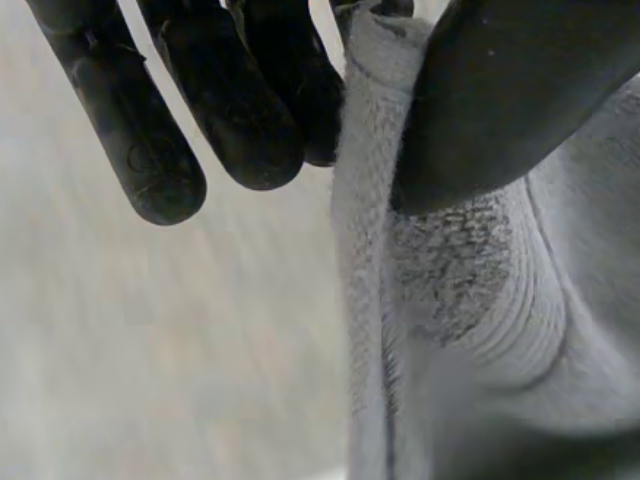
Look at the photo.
At what distance from the camera does point (240, 365) appear?
1. 480 mm 2. 822 mm 3. 1408 mm 4. 280 mm
=> 1
What distance is point (60, 384) from the camera at?
1. 248 mm 2. 453 mm 3. 828 mm
=> 2
How far off is point (91, 452) from whoever took this picture?
1. 734 mm 2. 454 mm
=> 2
Please report the distance between the lens and point (253, 332).
1. 303 mm 2. 484 mm
=> 2
Checking: how far is point (240, 365) from point (211, 359)?
1. 51 mm 2. 12 mm 3. 24 mm 4. 6 mm
=> 3
